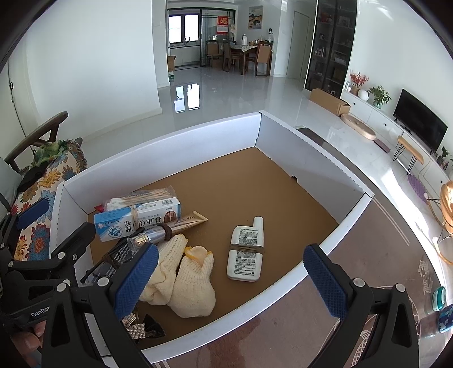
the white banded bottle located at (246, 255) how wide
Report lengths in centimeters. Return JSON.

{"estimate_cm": 5.1}

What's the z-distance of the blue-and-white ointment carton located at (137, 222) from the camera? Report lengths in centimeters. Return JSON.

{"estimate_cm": 23.2}

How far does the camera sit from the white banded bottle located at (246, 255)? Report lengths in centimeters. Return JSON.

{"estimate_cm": 24.1}

